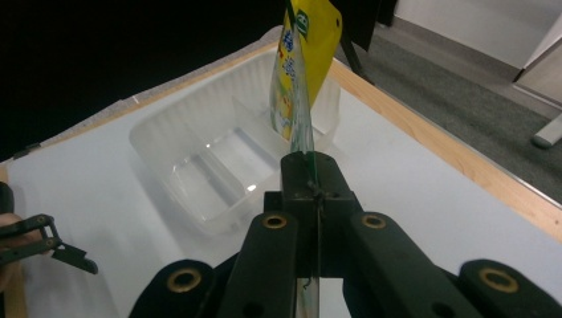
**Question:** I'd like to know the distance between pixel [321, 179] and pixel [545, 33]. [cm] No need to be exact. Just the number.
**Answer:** 167

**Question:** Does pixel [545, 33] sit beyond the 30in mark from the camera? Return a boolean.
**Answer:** True

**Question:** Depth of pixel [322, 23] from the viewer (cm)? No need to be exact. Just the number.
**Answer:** 25

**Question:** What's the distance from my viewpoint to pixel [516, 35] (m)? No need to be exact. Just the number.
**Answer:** 1.29

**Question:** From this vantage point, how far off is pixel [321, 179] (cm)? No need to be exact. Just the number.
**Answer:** 9

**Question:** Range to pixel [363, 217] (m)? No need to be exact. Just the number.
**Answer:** 0.07

